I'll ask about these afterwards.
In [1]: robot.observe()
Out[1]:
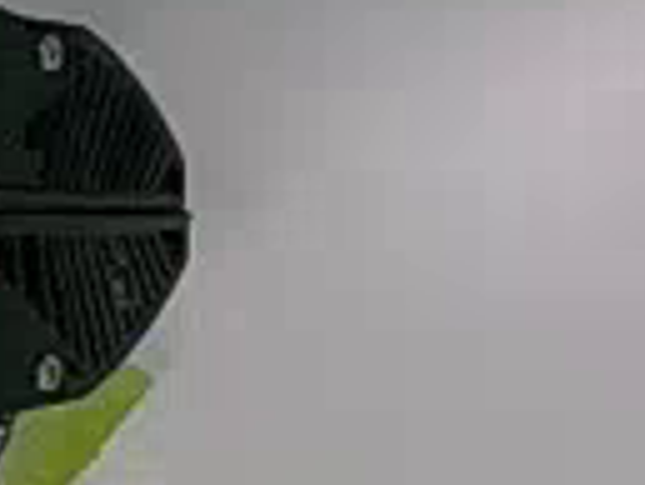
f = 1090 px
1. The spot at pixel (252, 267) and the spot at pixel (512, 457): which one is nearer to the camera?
The spot at pixel (252, 267).
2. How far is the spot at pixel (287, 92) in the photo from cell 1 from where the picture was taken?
23.9 centimeters.
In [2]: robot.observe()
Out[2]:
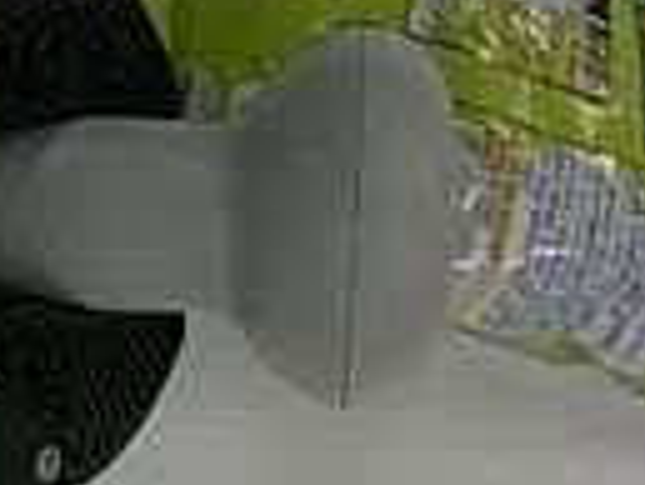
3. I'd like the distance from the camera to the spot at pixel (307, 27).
27.4 centimeters.
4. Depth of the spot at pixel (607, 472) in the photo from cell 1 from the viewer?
33.4 centimeters.
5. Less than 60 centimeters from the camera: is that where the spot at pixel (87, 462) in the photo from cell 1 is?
Yes.
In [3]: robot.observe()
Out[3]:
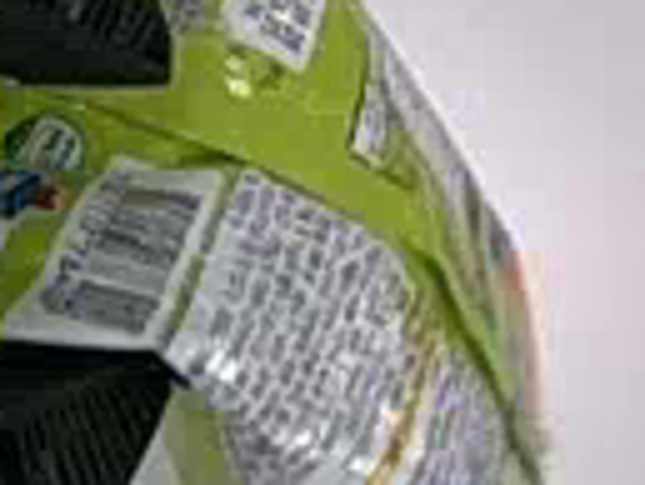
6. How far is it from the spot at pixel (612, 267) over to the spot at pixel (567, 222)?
3.2 centimeters.
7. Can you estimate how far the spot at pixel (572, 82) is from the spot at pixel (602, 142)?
2.9 centimeters.
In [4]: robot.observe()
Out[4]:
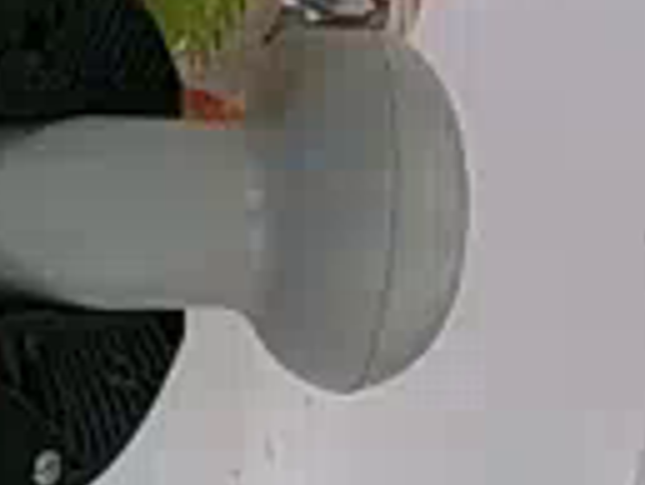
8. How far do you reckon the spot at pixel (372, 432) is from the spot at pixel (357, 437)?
0.7 centimeters.
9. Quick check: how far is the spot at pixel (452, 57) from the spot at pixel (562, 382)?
15.2 centimeters.
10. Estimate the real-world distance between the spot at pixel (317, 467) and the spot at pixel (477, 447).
7.8 centimeters.
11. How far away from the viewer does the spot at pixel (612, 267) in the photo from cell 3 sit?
42.5 centimeters.
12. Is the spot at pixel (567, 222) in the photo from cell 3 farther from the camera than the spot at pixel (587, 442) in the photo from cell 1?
Yes.
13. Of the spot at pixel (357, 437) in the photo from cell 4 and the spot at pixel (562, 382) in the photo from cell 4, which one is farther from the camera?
The spot at pixel (562, 382) in the photo from cell 4.
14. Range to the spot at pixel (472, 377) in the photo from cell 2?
33.8 centimeters.
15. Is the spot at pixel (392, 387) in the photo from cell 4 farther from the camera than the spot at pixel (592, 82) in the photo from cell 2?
Yes.
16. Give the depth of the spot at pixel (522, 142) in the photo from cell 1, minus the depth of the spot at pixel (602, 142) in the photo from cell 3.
-15.1 centimeters.
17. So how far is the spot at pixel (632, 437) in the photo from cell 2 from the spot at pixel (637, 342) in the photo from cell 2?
5.5 centimeters.
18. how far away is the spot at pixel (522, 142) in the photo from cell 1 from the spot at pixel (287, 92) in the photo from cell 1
6.7 centimeters.
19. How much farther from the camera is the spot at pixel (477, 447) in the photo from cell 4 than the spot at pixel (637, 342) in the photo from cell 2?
11.1 centimeters.
